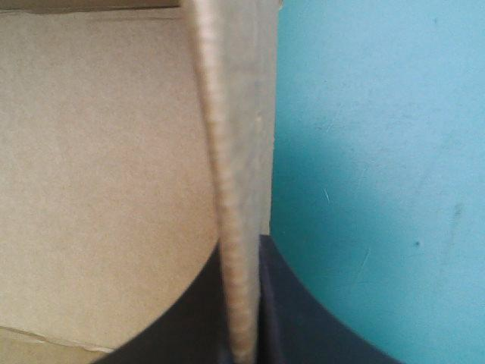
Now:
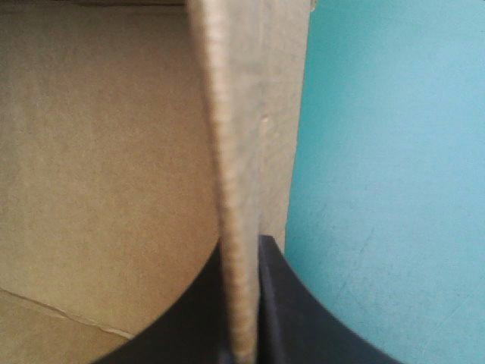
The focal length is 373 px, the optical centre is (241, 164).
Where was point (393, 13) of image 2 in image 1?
out of view
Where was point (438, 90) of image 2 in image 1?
out of view
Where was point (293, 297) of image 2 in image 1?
on the gripper
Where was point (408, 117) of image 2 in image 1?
out of view
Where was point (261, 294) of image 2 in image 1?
on the gripper
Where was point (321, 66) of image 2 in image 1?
out of view
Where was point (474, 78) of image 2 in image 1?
out of view
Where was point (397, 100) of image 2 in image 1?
out of view
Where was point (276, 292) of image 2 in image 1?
on the gripper
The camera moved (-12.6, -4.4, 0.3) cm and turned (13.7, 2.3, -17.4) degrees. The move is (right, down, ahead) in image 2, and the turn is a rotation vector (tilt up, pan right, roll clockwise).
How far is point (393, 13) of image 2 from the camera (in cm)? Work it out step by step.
Match in image 1: out of view, so can't triangulate
Estimated depth ≈ 41.9 cm
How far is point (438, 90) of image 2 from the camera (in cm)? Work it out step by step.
Match in image 1: out of view, so can't triangulate
Estimated depth ≈ 37.6 cm
